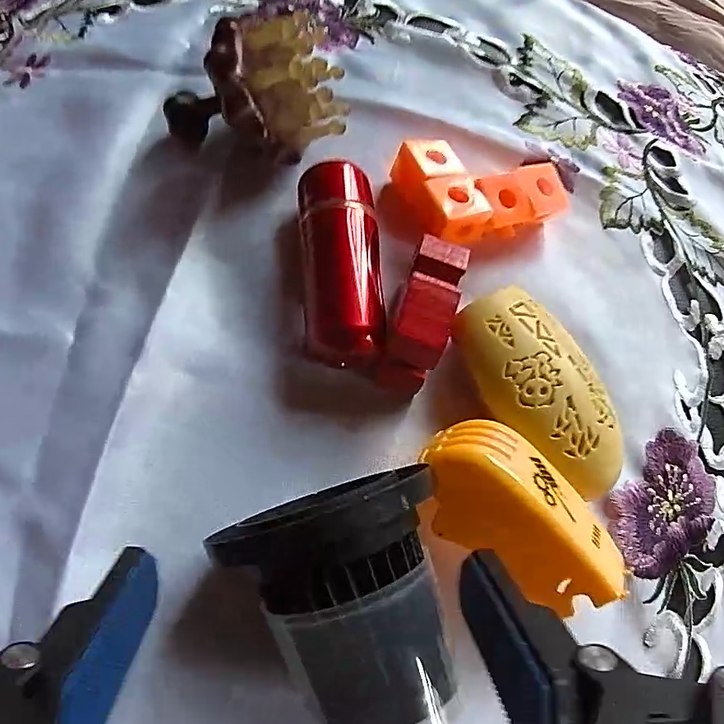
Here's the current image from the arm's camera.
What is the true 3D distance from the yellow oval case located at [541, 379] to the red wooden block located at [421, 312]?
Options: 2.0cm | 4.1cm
4.1cm
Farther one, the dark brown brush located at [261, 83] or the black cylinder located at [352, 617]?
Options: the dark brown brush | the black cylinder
the dark brown brush
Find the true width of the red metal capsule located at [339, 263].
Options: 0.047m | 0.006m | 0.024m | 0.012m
0.024m
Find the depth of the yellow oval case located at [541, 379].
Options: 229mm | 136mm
136mm
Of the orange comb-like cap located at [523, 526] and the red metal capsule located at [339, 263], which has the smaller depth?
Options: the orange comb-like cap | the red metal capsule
the orange comb-like cap
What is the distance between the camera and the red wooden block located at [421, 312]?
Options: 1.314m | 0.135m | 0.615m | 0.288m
0.135m
